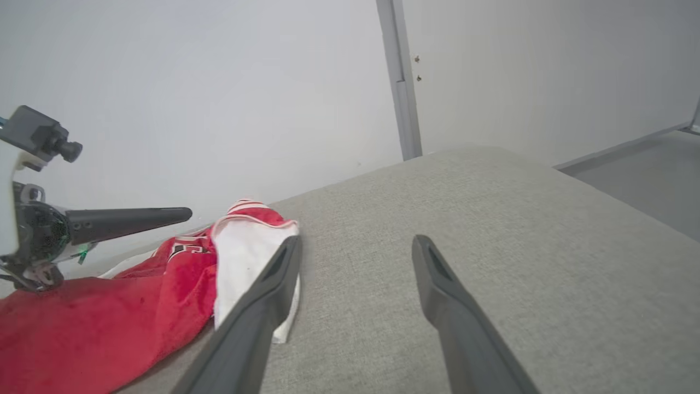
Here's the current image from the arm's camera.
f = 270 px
Please estimate how far point x=581, y=289 lies from point x=528, y=36. [cm] Answer: 63.5cm
What distance separates point x=191, y=15 from the camera? [cm] Answer: 43.9cm
From where the camera stands, is point x=528, y=36 or point x=86, y=96 closer? Answer: point x=86, y=96
Need depth of point x=164, y=102 from the camera. [cm] Answer: 48.1cm
What's the distance to point x=581, y=289 from the camera position? [cm] Answer: 19.4cm
Depth reading at point x=396, y=365? [cm] Answer: 17.8cm
In this picture, how far from the camera is point x=489, y=105? [cm] Answer: 65.0cm
